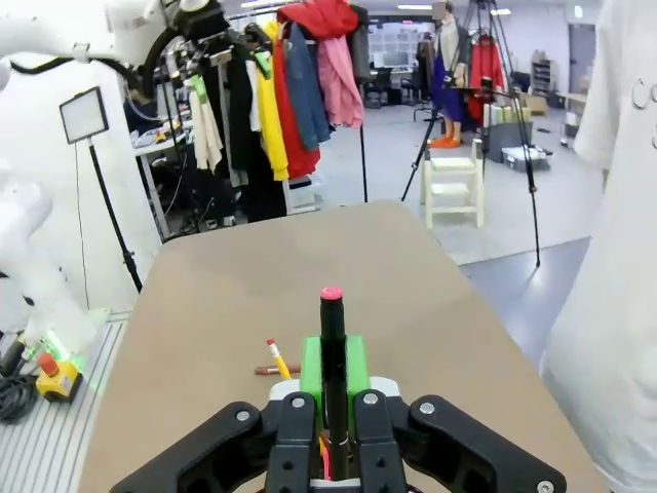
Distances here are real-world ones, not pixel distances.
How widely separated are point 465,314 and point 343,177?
3.298 metres

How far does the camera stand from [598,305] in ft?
1.263

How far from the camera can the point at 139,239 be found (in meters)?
1.747

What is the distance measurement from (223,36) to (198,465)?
0.537 m

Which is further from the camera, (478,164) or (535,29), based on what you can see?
(535,29)

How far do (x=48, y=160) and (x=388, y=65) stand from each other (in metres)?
5.794

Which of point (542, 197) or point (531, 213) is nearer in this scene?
point (531, 213)

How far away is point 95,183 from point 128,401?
4.107 ft

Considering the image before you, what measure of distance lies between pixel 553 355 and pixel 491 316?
0.123 meters

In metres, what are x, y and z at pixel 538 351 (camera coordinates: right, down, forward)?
(1.033, 0.476, 1.600)

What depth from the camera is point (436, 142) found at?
418.6cm

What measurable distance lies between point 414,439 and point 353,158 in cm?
425.3

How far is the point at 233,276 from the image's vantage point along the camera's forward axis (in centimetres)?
70.0

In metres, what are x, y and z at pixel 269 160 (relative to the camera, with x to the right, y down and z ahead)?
(-0.300, -0.478, 1.840)

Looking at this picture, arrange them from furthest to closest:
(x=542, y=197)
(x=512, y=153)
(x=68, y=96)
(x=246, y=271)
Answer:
(x=512, y=153), (x=542, y=197), (x=68, y=96), (x=246, y=271)

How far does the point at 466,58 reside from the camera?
3396 millimetres

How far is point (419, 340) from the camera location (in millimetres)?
505

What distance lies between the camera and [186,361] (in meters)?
0.517

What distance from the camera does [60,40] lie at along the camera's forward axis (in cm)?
48.5

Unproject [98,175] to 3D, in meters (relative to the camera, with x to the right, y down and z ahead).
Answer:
(-0.645, -0.224, 0.892)

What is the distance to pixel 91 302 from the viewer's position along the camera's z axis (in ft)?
4.337

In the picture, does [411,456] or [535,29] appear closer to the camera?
[411,456]

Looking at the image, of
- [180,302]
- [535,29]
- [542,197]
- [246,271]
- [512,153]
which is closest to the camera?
[180,302]
